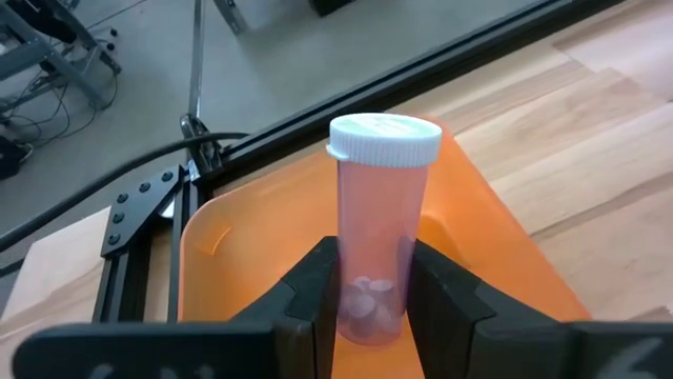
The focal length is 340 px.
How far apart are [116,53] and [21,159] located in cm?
131.8

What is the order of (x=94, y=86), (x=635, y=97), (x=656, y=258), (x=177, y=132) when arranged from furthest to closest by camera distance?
(x=94, y=86) > (x=177, y=132) > (x=635, y=97) > (x=656, y=258)

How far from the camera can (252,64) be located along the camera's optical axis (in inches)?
85.74

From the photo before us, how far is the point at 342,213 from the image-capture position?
8.6cm

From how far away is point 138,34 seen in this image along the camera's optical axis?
3.232 meters

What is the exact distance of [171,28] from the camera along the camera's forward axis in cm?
303.6

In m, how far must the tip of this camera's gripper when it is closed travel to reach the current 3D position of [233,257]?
0.102

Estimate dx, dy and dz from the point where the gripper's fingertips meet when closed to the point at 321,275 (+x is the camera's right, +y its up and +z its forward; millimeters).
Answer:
(-14, 0, -32)

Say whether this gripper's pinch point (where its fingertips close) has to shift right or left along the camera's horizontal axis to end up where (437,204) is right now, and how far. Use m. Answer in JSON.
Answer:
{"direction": "right", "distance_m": 0.046}

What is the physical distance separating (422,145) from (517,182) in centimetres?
14.4

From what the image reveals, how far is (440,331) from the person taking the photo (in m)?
0.073

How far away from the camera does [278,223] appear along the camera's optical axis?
0.186 metres

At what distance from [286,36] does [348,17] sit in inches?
17.09

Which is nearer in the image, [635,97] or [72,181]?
[635,97]

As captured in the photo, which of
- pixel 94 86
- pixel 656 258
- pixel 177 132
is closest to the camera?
pixel 656 258

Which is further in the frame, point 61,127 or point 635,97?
point 61,127

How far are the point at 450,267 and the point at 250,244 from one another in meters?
0.130

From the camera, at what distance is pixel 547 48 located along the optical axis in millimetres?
245

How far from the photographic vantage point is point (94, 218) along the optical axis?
0.304 meters

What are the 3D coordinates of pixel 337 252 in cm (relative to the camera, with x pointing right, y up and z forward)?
(-0.1, -1.6, 9.3)

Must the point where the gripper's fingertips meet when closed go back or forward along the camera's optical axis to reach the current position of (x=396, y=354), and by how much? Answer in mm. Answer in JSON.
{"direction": "forward", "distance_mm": 49}

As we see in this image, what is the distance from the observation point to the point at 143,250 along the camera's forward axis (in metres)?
0.246

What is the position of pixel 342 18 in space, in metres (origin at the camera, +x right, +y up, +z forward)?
(0.018, 1.110, 2.161)

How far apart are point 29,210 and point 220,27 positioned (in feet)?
5.943

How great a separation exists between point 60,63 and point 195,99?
3.267ft

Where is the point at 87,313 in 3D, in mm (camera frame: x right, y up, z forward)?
(-178, -85, 239)

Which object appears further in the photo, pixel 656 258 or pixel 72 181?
pixel 72 181
